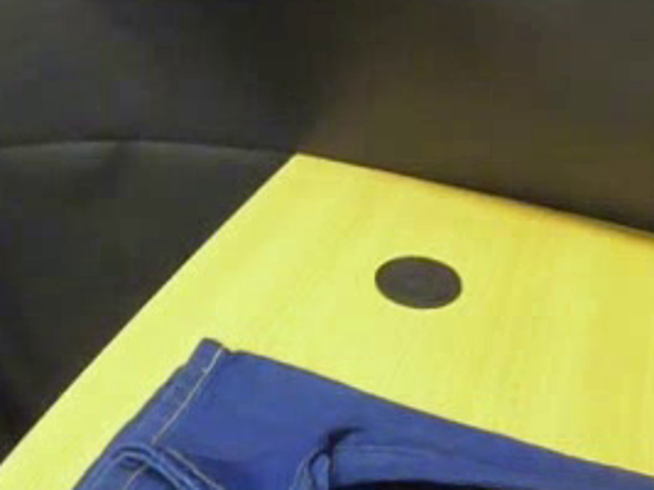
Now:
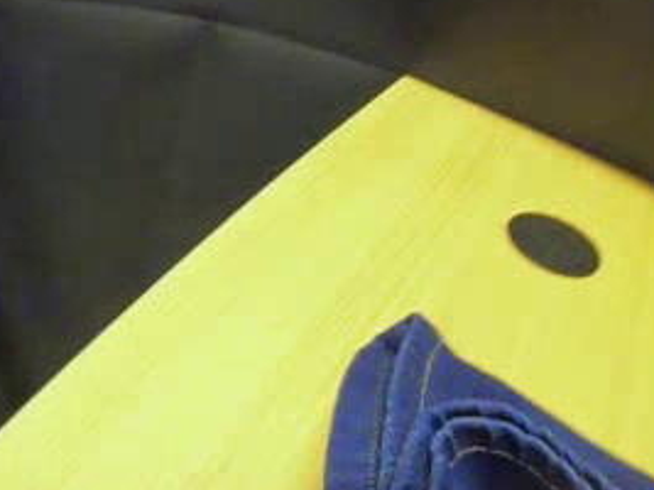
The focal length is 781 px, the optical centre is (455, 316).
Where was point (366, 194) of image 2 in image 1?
[256, 267]
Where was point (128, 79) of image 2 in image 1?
[72, 201]
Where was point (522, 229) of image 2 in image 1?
[389, 273]
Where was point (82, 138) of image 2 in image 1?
[49, 256]
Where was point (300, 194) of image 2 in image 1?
[200, 277]
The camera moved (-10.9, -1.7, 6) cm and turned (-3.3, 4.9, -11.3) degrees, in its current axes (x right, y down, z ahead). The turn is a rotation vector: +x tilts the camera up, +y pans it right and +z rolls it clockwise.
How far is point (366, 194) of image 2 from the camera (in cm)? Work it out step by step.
Match in image 1: (256, 267)
Lens distortion: too large to triangulate
Depth by eye ≈ 41.5 cm
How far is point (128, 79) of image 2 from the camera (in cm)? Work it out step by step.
Match in image 1: (72, 201)
Lens distortion: too large to triangulate
Depth by eye ≈ 50.2 cm
